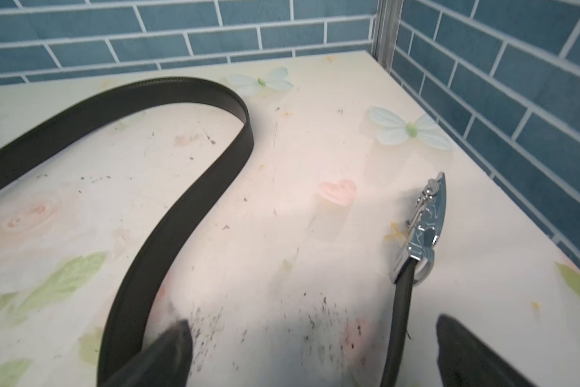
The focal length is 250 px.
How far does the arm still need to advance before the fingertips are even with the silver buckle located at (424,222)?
0.100 m
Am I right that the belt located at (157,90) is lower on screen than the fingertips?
no
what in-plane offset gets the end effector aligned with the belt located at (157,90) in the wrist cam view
0.212 m to the left, then 0.040 m up
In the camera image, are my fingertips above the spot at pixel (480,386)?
yes
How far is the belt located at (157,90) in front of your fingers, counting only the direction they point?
0.309 m
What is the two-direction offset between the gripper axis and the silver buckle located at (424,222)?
0.091 m to the right, then 0.023 m down
